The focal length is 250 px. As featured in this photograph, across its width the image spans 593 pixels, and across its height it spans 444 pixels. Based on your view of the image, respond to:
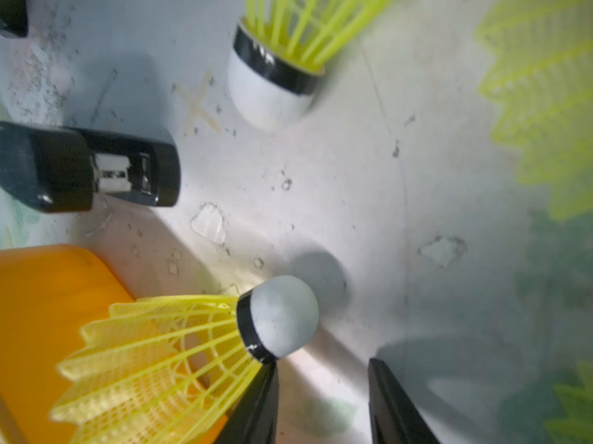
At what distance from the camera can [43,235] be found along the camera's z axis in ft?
0.679

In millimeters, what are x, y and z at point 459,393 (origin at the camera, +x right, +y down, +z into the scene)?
(57, 56, 81)

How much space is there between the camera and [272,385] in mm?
84

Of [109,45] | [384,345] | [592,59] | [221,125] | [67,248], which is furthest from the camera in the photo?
[67,248]

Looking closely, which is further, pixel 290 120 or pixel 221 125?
pixel 221 125

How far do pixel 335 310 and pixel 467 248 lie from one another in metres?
0.052

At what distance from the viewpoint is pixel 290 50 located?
0.075m

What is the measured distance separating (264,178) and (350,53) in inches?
2.05

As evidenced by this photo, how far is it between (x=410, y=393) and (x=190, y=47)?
6.25 inches

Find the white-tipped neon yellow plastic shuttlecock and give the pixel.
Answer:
(188, 342)

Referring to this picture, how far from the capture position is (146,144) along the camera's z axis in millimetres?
119

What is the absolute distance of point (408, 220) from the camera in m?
0.081

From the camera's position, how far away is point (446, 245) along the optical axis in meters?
0.077

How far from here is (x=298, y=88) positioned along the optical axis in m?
0.076

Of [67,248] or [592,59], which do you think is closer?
[592,59]

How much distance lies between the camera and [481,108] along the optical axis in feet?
0.223

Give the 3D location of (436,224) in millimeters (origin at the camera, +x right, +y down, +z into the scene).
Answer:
(45, 1, 77)

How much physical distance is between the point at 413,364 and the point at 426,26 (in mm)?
103
